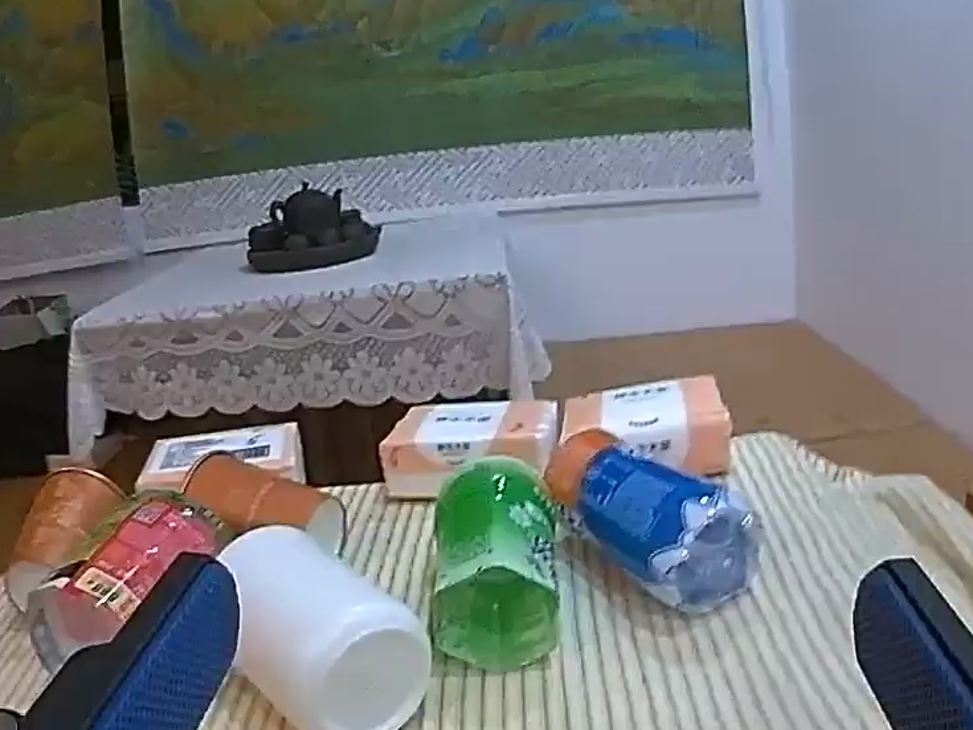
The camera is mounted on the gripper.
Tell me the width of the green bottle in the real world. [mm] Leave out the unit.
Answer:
55
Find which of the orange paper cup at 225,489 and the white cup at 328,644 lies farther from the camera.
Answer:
orange paper cup
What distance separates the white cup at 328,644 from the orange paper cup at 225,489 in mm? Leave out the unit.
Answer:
182
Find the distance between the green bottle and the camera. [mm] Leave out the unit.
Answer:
360
